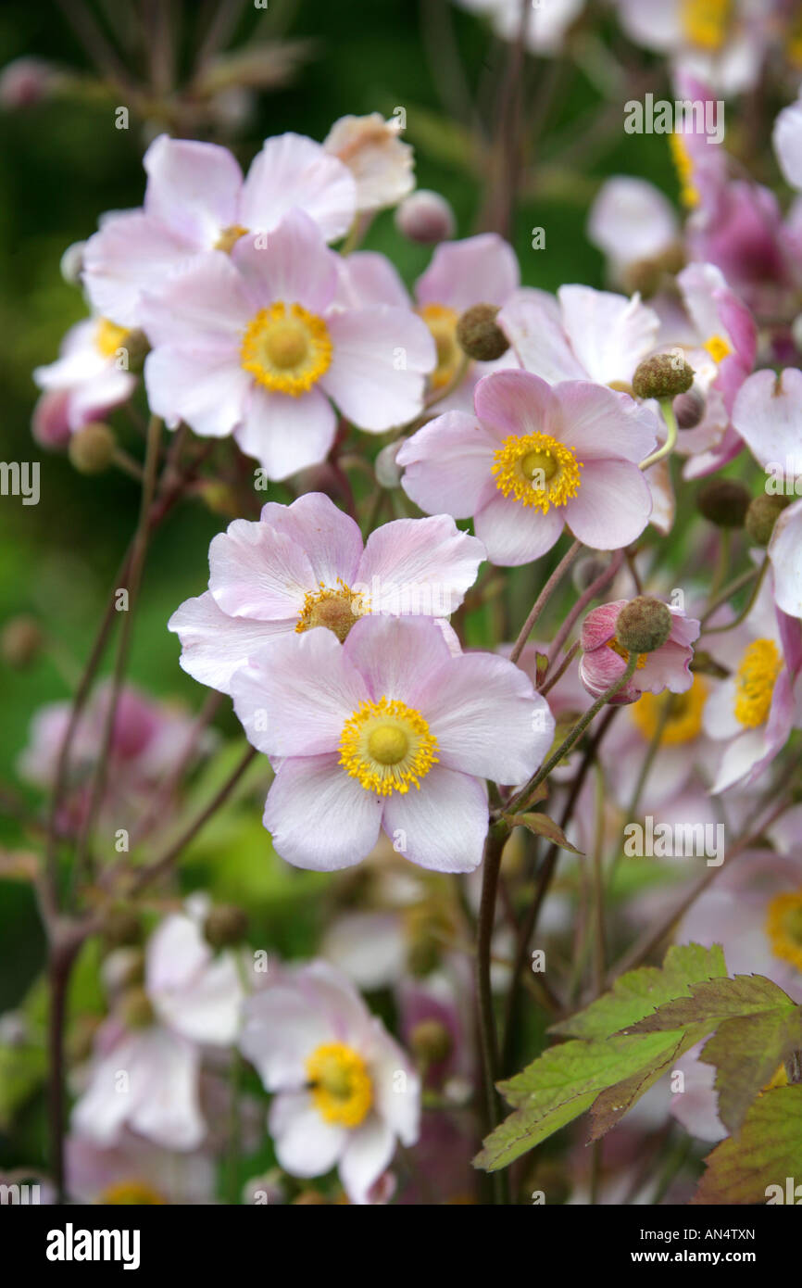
In the real scene, the yellow stamen ring @ x=388, y=747 and the pink anemone flower @ x=317, y=580 are separated by 3.7 centimeters, point to point.
The yellow stamen ring @ x=388, y=747 sits 37.1 centimeters from the camera.
From the viewpoint of this photo, the green leaf @ x=568, y=1090 is 35.9 centimeters away.
The range from the camera to the pink anemone flower @ x=317, y=580 is 38.3 centimeters.
Along the camera's viewing axis, point x=329, y=782 is 37.5 centimeters out.
The direct distance between point x=329, y=782 and the green leaf @ x=568, y=1090 works out to 7.2 centimeters.
In the comparison between point x=589, y=1063 and point x=111, y=252, the closer to the camera is point x=589, y=1063.
